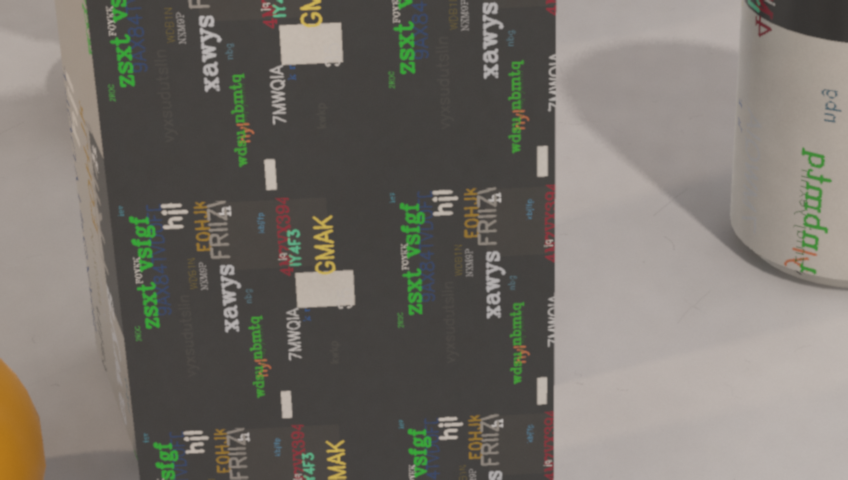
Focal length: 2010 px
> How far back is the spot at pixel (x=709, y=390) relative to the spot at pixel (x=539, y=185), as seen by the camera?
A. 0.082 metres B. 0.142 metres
B.
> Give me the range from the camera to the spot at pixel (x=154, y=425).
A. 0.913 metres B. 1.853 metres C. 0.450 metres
C.
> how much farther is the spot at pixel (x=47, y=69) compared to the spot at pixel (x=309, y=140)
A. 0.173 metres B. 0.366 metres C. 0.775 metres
B.
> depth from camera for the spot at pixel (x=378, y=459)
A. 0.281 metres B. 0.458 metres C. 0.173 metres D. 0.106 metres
B.
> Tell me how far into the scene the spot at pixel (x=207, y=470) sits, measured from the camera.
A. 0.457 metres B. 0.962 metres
A.
